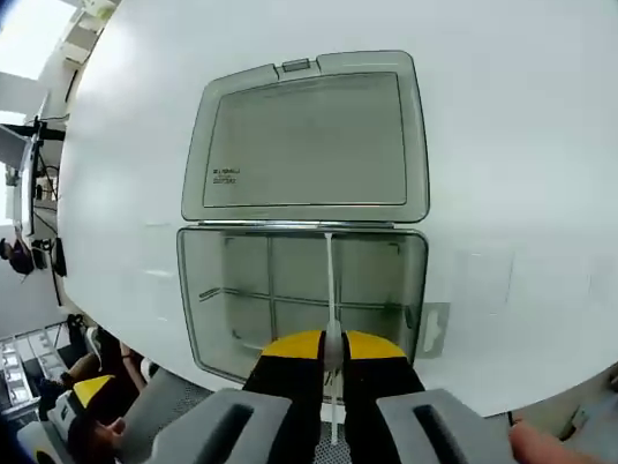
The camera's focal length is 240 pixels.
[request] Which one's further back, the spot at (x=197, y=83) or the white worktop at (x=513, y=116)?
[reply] spot at (x=197, y=83)
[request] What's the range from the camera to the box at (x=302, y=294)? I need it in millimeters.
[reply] 182
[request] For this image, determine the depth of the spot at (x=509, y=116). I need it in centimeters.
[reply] 12.4
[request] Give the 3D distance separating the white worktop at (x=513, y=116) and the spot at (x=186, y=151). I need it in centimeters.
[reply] 29.4
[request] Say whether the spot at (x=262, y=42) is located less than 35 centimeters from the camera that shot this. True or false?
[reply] true
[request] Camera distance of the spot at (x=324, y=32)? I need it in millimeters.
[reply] 161
